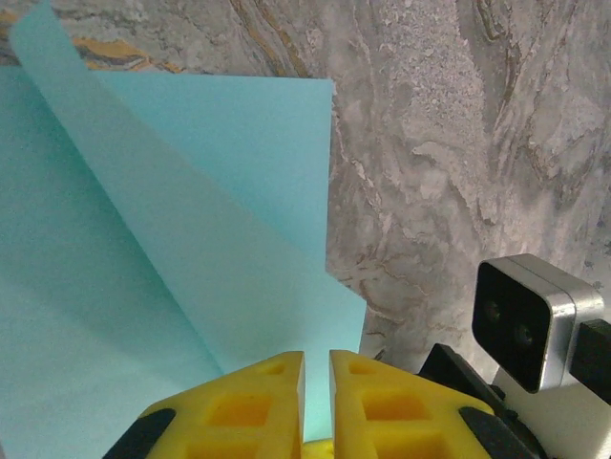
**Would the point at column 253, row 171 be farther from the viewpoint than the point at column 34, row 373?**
yes

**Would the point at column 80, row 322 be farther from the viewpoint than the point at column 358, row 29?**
no

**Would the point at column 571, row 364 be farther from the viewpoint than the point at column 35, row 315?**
yes

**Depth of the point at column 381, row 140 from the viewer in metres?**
0.145 m

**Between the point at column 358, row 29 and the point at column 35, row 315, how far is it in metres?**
0.121 m

